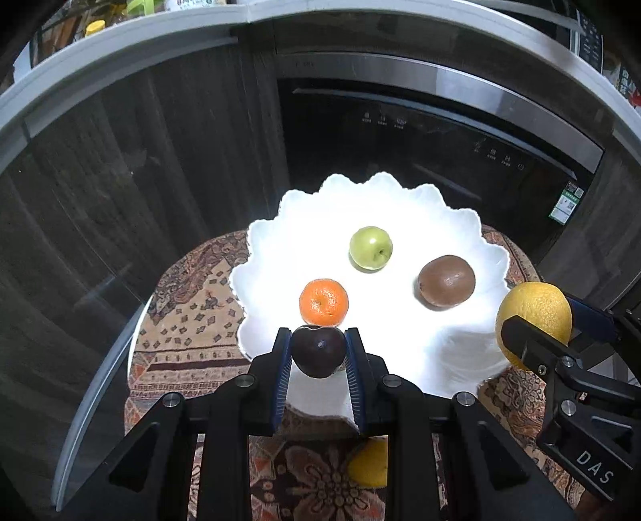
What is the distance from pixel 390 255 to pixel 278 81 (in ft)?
1.234

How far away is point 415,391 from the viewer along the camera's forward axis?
2.68 inches

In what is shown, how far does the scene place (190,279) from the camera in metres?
0.293

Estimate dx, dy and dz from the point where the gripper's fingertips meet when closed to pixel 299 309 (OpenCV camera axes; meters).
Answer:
(-0.016, 0.000, 0.101)

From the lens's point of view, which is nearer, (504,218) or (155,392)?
(155,392)

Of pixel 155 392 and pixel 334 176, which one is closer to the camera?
pixel 155 392

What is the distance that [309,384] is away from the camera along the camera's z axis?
0.592 feet

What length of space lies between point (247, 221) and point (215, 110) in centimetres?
25.8

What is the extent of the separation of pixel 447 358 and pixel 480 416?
182 millimetres

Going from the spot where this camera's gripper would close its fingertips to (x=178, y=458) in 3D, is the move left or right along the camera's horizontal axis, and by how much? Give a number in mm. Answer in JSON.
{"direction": "left", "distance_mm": 38}

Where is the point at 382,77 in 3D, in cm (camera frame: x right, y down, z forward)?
(10.0, -29.7, 28.0)

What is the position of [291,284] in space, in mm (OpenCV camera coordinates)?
(-27, 13, 257)

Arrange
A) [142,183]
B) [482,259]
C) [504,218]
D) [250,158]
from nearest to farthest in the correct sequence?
[482,259] < [142,183] < [504,218] < [250,158]

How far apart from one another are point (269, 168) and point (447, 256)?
1.440 ft

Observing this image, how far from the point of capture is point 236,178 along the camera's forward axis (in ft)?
1.450

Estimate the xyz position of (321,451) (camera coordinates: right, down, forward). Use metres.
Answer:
(0.003, 0.159, 0.178)

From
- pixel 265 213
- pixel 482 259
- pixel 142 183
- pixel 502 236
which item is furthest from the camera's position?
pixel 265 213

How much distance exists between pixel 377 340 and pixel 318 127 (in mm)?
382

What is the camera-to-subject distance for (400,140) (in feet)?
1.176

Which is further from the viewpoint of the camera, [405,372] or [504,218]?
[504,218]

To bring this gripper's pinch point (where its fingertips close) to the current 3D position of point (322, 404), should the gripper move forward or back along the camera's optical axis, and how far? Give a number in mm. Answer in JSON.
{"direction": "forward", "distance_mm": 30}

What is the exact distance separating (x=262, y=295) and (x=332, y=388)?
10.5 cm

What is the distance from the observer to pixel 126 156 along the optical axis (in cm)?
22.0

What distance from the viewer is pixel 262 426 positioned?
2.43 inches

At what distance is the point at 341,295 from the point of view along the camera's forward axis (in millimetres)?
228

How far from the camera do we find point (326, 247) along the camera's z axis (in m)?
0.289

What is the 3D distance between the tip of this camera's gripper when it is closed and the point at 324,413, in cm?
6.6
